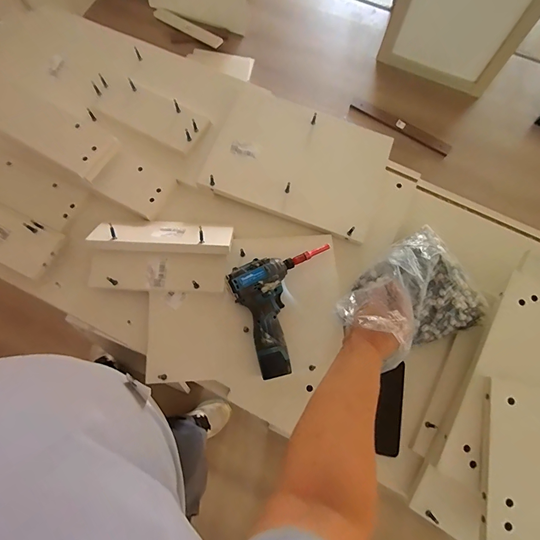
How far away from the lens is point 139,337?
652mm

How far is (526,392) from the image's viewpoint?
567 millimetres

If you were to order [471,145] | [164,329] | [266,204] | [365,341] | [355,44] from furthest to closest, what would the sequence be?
[355,44]
[471,145]
[266,204]
[164,329]
[365,341]

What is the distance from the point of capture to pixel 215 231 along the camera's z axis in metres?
0.66

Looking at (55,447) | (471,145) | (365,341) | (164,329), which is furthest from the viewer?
(471,145)

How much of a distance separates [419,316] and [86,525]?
0.54 meters

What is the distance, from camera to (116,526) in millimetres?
231

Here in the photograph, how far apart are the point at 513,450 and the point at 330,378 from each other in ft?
1.05

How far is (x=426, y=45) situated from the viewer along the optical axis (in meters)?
1.84

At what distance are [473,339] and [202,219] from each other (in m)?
0.56

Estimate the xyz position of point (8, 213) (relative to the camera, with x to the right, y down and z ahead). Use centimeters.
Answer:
(-52.6, -11.3, 71.2)

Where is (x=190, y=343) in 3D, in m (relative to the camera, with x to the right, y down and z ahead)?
(-0.142, 0.133, 0.637)

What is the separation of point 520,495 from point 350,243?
474 mm

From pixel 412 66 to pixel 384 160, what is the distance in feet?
5.06

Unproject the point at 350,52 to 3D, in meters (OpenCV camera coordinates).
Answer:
(0.478, -1.291, 2.106)

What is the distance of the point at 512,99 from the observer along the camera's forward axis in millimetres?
1974

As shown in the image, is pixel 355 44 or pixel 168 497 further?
pixel 355 44

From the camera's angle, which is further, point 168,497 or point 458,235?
point 458,235

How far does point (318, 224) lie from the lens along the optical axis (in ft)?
2.33

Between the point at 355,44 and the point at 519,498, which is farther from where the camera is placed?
the point at 355,44

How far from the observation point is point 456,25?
1753 mm

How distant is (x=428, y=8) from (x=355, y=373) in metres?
2.02

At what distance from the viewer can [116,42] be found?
0.78 metres
